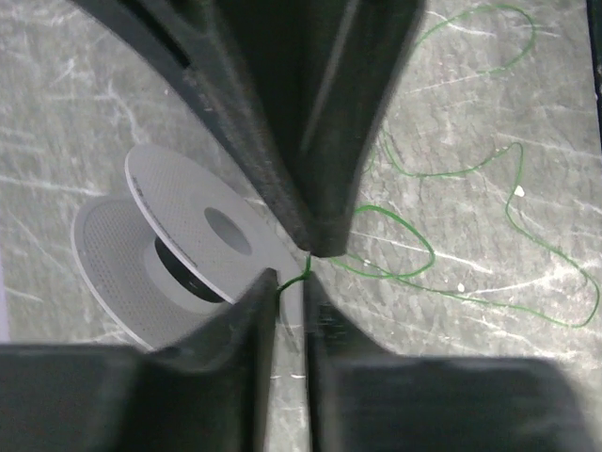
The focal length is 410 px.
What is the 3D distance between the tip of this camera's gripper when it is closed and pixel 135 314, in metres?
0.173

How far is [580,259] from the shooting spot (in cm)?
36.9

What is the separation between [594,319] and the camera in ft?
1.203

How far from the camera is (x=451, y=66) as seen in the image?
1.293 feet

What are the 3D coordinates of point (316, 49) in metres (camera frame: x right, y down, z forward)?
(0.004, -0.044, 0.100)

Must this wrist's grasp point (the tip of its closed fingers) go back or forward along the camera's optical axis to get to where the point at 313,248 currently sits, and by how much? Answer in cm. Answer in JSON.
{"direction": "back", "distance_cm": 2.4}

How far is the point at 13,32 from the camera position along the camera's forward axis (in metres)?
0.528

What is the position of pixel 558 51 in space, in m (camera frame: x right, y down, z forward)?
(0.239, -0.162, 0.370)

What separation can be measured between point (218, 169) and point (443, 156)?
0.241 meters

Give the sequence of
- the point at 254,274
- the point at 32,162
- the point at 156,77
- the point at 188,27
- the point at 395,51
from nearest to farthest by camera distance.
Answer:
the point at 188,27 → the point at 395,51 → the point at 254,274 → the point at 156,77 → the point at 32,162

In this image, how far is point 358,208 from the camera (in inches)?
16.51

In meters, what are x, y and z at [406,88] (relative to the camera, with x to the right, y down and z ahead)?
(0.106, -0.137, 0.406)

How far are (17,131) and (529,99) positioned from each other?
23.77 inches

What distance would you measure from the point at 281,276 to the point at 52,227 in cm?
31.4

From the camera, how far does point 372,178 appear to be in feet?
1.364

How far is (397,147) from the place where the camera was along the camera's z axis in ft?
1.341

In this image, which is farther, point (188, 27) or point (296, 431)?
point (296, 431)

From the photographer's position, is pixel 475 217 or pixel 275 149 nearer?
pixel 275 149

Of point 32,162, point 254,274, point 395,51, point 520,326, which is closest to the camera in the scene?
point 395,51

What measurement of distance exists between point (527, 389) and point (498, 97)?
41.4cm

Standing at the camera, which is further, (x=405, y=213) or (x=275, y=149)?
(x=405, y=213)

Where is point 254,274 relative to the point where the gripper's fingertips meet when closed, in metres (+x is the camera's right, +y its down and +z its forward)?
(-0.032, 0.019, 0.167)

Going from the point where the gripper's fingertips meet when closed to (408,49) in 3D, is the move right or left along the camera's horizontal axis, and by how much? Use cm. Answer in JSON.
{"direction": "right", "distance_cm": 3.4}

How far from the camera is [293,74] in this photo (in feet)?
0.324

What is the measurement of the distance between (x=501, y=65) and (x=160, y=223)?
1.124 feet

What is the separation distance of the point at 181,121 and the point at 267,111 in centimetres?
40.9

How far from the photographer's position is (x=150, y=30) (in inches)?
3.53
